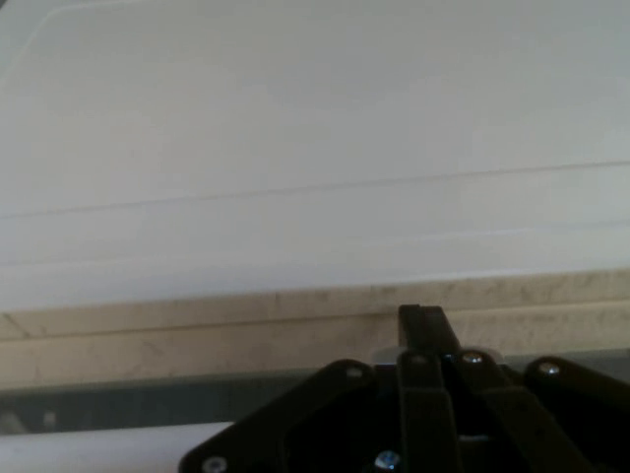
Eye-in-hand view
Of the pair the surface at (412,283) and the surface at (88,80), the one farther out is the surface at (88,80).
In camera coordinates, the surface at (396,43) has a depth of 32.0 centimetres.
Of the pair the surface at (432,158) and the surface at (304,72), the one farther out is the surface at (304,72).
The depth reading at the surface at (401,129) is 26.2 centimetres.
